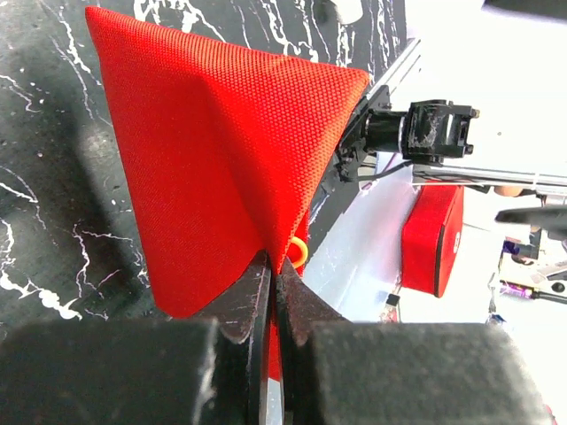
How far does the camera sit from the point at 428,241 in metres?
0.80

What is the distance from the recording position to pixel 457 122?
0.44 meters

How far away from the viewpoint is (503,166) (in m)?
0.73

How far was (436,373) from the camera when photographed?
31mm

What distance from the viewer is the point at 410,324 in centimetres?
3.4

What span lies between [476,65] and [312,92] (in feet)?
2.34

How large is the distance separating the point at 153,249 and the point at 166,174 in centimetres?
4.7

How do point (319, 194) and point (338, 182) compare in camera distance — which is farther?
point (338, 182)

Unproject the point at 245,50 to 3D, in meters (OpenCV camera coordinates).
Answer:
(-0.011, -0.059, 0.123)

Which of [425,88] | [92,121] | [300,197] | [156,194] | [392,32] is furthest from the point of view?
[425,88]

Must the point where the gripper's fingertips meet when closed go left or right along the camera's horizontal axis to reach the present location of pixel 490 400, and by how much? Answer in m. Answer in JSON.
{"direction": "right", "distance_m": 0.020}

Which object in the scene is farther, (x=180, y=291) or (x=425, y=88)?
(x=425, y=88)

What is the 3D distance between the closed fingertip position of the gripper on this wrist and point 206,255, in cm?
3.4

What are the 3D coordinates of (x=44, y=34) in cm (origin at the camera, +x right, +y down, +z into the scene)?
(-12.6, -9.7, 18.5)

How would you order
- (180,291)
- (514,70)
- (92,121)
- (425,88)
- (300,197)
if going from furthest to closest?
(425,88)
(514,70)
(92,121)
(180,291)
(300,197)

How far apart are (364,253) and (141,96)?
0.57 meters

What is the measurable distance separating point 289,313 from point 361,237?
1.838 feet

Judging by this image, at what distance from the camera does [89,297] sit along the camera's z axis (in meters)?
0.23

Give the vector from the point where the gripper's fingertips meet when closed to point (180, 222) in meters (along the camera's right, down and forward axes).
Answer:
(-0.044, -0.015, 0.014)

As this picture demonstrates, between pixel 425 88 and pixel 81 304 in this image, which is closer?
pixel 81 304

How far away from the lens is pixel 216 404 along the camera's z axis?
0.04m

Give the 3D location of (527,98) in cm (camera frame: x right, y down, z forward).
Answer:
(47.6, -22.1, 65.3)

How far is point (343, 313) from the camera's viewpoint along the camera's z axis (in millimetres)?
620

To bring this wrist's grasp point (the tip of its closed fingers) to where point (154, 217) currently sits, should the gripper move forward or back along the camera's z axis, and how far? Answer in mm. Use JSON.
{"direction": "forward", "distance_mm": 19}

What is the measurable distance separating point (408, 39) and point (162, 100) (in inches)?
25.97

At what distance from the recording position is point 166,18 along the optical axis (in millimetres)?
242

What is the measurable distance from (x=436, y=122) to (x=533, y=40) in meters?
0.33
